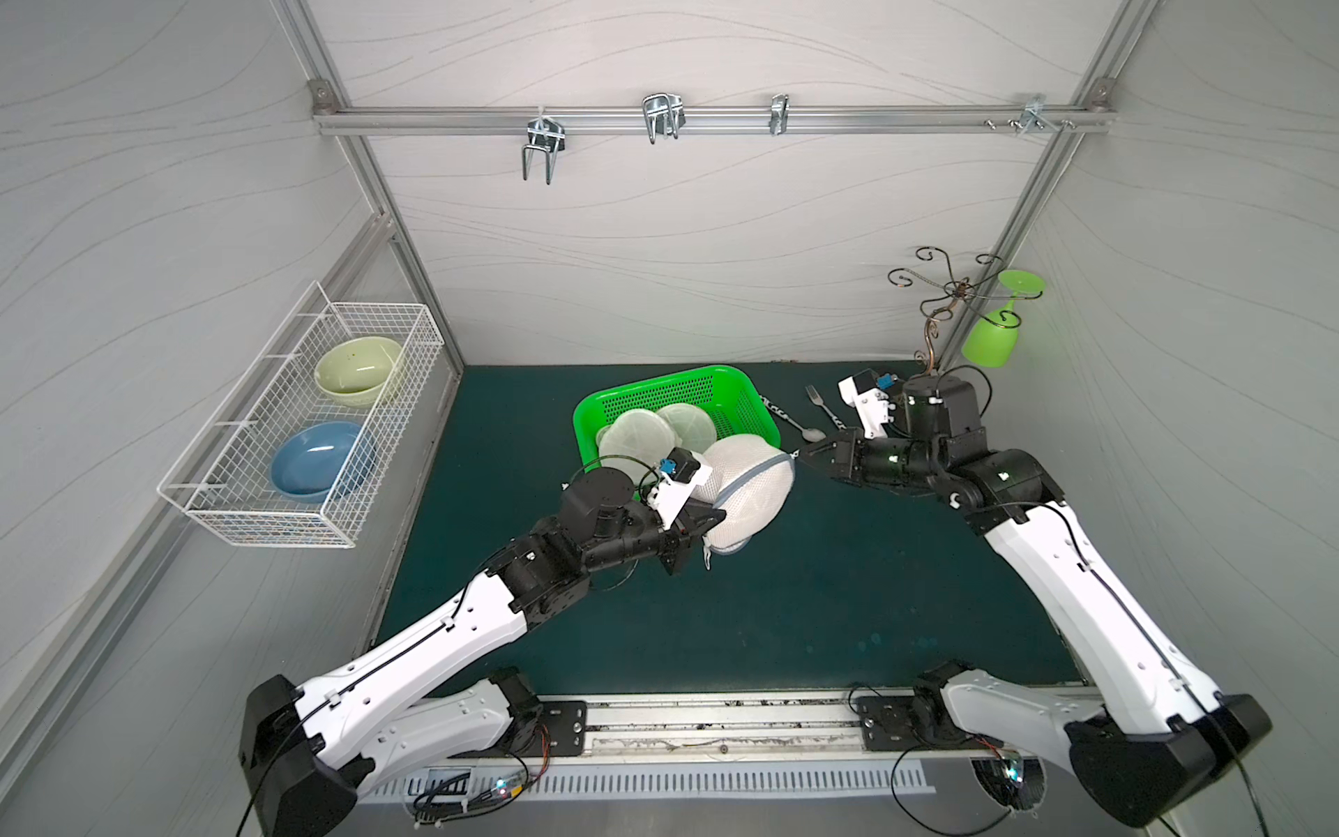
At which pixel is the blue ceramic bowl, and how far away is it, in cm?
(305, 465), 65.8 cm
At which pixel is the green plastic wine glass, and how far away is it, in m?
(992, 340), 0.972 m
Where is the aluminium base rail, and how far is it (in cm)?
(536, 729), 74.3 cm
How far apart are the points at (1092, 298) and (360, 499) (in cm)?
111.5
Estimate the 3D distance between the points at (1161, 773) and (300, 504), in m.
0.880
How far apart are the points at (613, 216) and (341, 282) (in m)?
0.472
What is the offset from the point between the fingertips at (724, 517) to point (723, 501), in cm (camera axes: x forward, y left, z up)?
-1.7, 0.3, 2.4
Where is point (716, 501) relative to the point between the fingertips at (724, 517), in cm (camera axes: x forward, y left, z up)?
-1.5, 1.2, 2.5
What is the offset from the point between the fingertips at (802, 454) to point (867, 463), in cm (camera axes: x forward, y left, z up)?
-9.6, -5.6, -0.3
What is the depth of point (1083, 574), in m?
0.437
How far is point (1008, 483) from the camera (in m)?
0.482
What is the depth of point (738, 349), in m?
1.263
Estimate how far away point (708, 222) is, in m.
0.973
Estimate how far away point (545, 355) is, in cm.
125.5
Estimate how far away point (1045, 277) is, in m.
0.933
